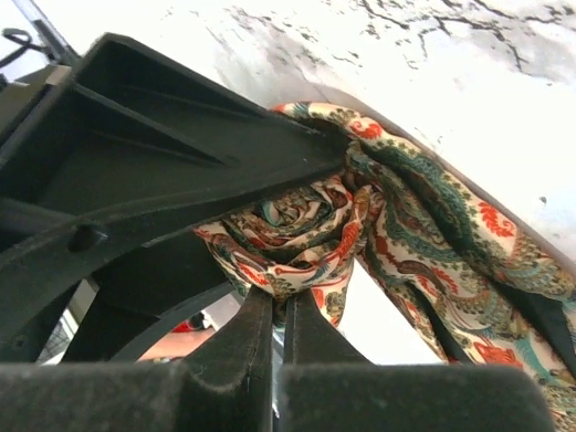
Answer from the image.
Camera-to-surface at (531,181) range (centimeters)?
9.6 cm.

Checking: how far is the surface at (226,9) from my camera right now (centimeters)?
I'd estimate 16.6 cm.

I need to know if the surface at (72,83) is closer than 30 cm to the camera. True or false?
True

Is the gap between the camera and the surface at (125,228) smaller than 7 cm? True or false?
False

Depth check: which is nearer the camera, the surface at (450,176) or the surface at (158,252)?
The surface at (450,176) is closest.

